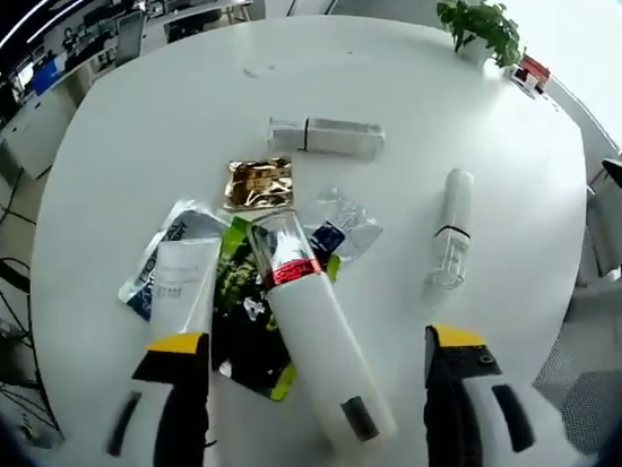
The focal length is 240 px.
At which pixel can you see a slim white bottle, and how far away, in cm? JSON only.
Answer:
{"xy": [454, 227], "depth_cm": 17.4}

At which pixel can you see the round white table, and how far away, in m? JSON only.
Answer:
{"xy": [173, 98], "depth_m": 0.311}

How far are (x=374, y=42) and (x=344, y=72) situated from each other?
311 millimetres

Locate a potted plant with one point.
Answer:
(478, 25)

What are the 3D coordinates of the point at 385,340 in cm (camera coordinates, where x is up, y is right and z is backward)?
(-8.0, 5.5, -15.9)

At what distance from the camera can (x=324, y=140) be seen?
234 millimetres

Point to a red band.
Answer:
(295, 271)

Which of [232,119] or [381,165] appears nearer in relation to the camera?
[381,165]

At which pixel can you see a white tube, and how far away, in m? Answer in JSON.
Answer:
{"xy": [184, 279], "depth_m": 0.157}

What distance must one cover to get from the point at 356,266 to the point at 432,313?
76 mm

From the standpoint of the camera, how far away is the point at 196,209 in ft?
0.665

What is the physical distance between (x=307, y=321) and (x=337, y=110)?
273 mm

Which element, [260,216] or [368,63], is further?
[368,63]

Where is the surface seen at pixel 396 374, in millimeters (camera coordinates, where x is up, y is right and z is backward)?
(-105, 62, -146)

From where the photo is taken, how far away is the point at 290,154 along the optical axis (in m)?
0.244

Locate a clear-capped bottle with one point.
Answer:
[326,136]

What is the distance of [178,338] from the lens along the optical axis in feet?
0.290

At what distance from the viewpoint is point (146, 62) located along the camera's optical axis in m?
0.448

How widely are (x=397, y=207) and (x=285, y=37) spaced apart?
0.579 metres

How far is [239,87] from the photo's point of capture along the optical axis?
0.320 metres

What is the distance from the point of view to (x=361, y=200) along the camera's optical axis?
0.715ft

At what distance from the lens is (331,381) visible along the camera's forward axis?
111 millimetres

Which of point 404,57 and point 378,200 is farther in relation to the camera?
point 404,57
